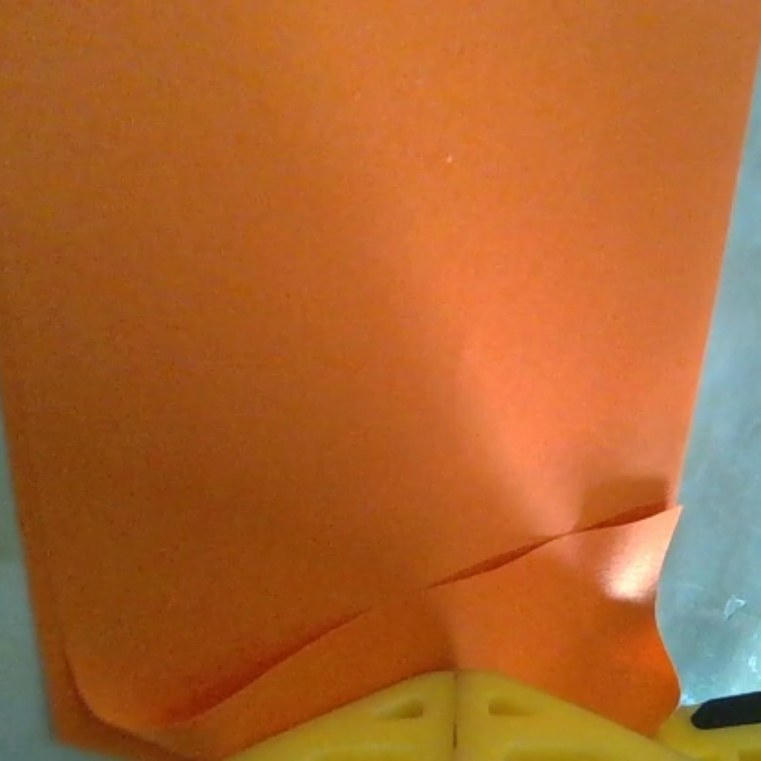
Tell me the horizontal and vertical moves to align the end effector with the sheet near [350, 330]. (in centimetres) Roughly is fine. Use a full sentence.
For a straight-on approach to the sheet near [350, 330], shift the end effector 1 centimetre left and 5 centimetres up.
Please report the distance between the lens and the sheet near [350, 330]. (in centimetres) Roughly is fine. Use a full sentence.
The camera's distance to the sheet near [350, 330] comes out to 7 centimetres.
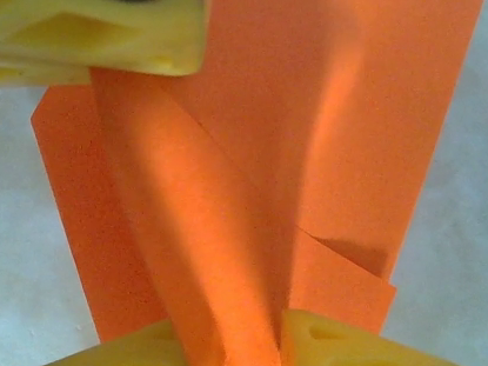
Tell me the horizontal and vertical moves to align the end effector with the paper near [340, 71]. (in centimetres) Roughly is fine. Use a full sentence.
For a straight-on approach to the paper near [340, 71], shift the end effector 2 centimetres right and 4 centimetres up.
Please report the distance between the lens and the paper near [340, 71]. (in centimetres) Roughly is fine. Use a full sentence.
The camera's distance to the paper near [340, 71] comes out to 13 centimetres.
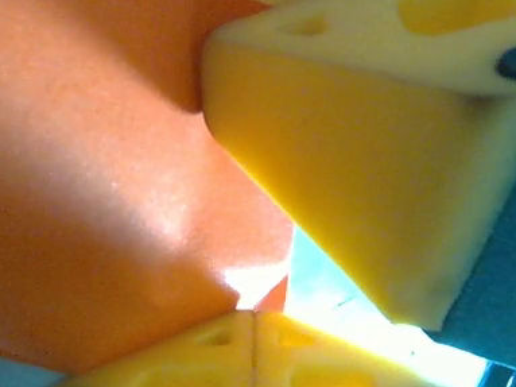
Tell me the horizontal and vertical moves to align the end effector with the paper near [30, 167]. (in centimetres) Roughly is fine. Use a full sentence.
For a straight-on approach to the paper near [30, 167], shift the end effector 2 centimetres left and 4 centimetres up.
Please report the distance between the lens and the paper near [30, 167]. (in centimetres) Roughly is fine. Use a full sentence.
The camera's distance to the paper near [30, 167] comes out to 6 centimetres.
